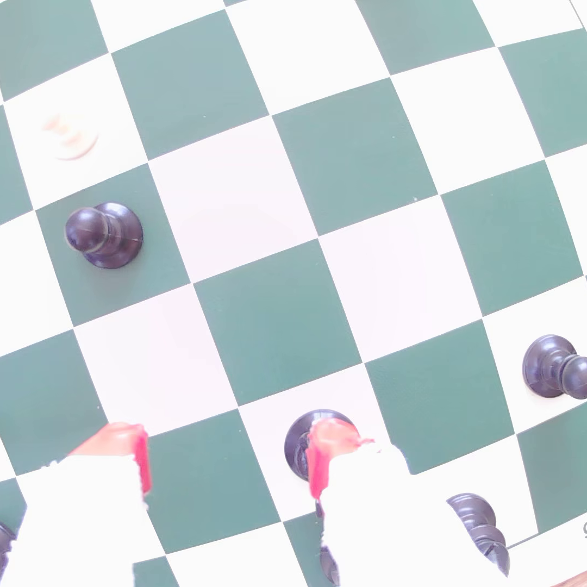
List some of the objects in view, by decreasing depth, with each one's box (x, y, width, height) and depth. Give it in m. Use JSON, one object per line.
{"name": "white chess pawn", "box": [42, 113, 56, 47], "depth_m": 0.185}
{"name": "black chess pawn", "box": [447, 493, 63, 83], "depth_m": 0.177}
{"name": "black chess pawn", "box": [65, 202, 78, 66], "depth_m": 0.170}

